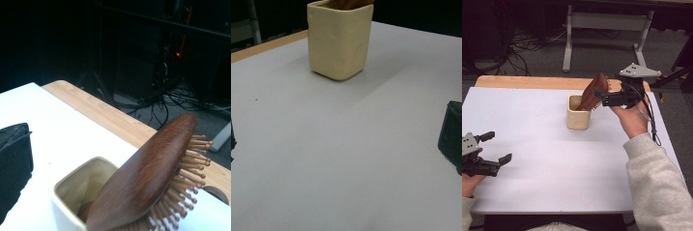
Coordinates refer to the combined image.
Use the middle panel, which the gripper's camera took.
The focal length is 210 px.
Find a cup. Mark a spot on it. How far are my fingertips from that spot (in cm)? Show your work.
Where the fingertips would meet: pixel (340, 119), depth ≈ 11.2 cm
Cup: pixel (340, 40), depth ≈ 30.5 cm
Ahead = object depth − fingertip depth = 30.5 − 11.2 = 19.3 cm
Right of the fingertips ≈ 1.7 cm
Down from the fingertips ≈ -11.1 cm
Straight-line distance = √(ahead² + right² + down²) = √(19.3² + 1.7² + (-11.1)²) = 22.3 cm
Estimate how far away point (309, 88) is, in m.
0.34
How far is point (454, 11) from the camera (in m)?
0.57
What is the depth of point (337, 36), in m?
0.30
